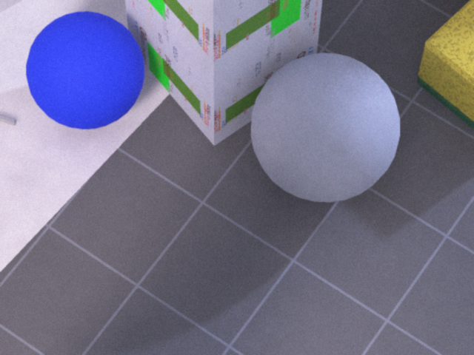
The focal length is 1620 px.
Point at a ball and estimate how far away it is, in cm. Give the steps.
Pixel: (85, 70)
Edges: (26, 70), (144, 70)
Apparent span = 144 - 26 = 118 px
Physical span ≈ 5.6 cm
Distance from the camera = focal length · physical span / apparent span = 1620 · 5.6 / 118 = 76.9 cm
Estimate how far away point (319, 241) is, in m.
0.773
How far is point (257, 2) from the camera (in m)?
0.702
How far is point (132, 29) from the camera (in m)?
0.795
